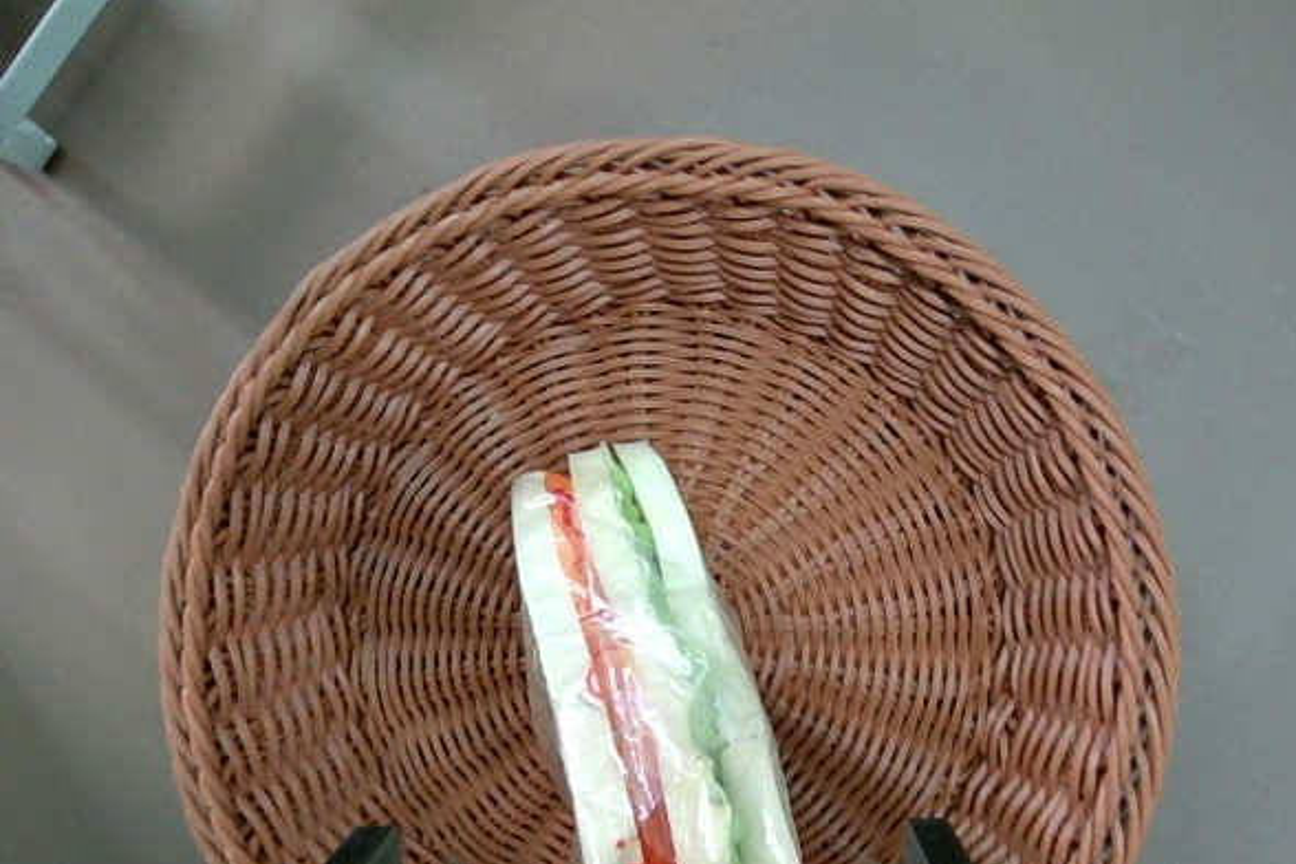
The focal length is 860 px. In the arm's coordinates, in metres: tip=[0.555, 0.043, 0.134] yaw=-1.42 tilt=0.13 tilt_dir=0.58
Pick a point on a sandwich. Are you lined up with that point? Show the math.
Sandwich: at (651, 717)
Going straight down, the gripper lands at: (666, 743)
Error right in the image ~ -0.004 m
Error up in the image ~ 0.004 m
Image right, in the arm's axes = (cos(yaw), sin(yaw)) = (cos(-1.42), sin(-1.42)) = (0.150, -0.989)
Image up, in the arm's axes = (-sin(yaw), cos(yaw)) = (0.989, 0.150)
Move = error right * image right + error up * image up = -0.004 * (0.150, -0.989) + 0.004 * (0.989, 0.150) = (0.003, 0.005) m
New position = tip + move = (0.555, 0.043) + (0.003, 0.005) = (0.558, 0.048) m
Length of the move = sqrt(0.003**2 + 0.005**2) = 0.006 m
Lined up (within 0.02 m)? 0.006 < 0.02, so yes
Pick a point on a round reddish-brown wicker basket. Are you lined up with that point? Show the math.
Round reddish-brown wicker basket: at (946, 488)
Going straight down, the gripper lands at: (666, 743)
Error right in the image ~ 0.084 m
Error up in the image ~ 0.056 m
Image right, in the arm's axes = (cos(yaw), sin(yaw)) = (cos(-1.42), sin(-1.42)) = (0.150, -0.989)
Image up, in the arm's axes = (-sin(yaw), cos(yaw)) = (0.989, 0.150)
Move = error right * image right + error up * image up = 0.084 * (0.150, -0.989) + 0.056 * (0.989, 0.150) = (0.068, -0.075) m
New position = tip + move = (0.555, 0.043) + (0.068, -0.075) = (0.623, -0.032) m
Length of the move = sqrt(0.068**2 + (-0.075)**2) = 0.101 m
Lined up (within 0.02 m)? 0.101 >= 0.02, so no
